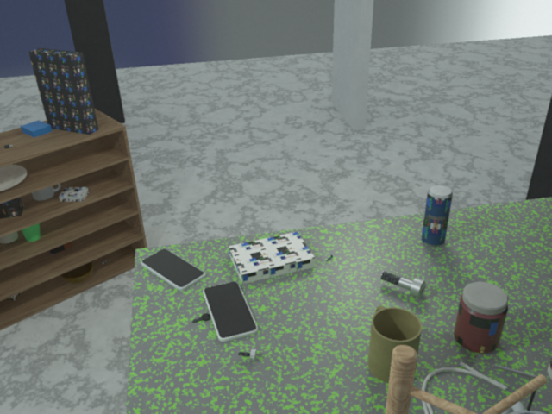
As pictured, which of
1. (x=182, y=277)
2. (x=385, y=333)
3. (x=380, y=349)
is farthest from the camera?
(x=182, y=277)

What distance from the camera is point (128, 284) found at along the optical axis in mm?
2356

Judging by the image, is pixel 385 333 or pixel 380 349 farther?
pixel 385 333

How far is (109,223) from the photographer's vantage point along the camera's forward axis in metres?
2.276

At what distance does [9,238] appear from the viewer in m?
2.151

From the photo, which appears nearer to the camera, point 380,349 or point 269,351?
point 380,349

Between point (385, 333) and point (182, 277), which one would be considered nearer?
point (385, 333)

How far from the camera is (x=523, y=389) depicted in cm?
47.1

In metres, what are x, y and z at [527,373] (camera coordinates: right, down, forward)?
(0.424, 0.280, 0.912)

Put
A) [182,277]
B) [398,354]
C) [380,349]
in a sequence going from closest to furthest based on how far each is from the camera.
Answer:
[398,354], [380,349], [182,277]

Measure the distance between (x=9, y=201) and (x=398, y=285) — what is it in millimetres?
1591

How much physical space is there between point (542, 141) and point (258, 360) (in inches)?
74.45

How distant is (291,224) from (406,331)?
180.9 cm

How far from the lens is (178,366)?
94.3cm

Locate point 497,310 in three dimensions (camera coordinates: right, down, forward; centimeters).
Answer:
(36.7, 17.1, 89.8)

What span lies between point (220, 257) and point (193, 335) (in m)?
0.245

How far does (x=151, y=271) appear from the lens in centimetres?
117.3

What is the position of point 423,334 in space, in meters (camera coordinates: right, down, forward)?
(0.271, 0.234, 0.996)

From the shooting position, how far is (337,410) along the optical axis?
2.816ft

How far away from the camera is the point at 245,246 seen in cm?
120.4

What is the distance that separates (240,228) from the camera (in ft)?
8.881

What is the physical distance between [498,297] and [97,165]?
5.515 feet

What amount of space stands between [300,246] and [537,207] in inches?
24.86
